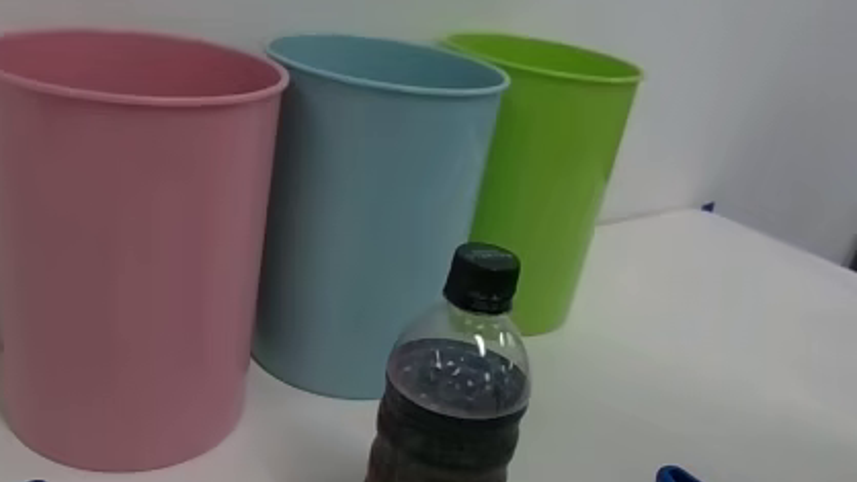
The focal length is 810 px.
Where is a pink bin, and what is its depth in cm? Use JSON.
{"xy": [132, 234], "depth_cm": 39.3}
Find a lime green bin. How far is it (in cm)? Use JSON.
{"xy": [552, 163], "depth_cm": 60.2}
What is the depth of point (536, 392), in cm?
59.5
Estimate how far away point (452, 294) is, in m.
0.357
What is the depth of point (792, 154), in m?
1.108
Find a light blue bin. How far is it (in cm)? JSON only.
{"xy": [380, 206], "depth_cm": 49.2}
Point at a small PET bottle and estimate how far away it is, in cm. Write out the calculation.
Pixel: (441, 427)
Endpoints: (377, 411), (518, 439)
Size in pixels = √((518 − 377)² + (439 − 411)²) = 144 px
True size ≈ 6.7 cm
Distance = focal length × true size / size in pixels = 810 × 6.7 / 144 = 37.7 cm
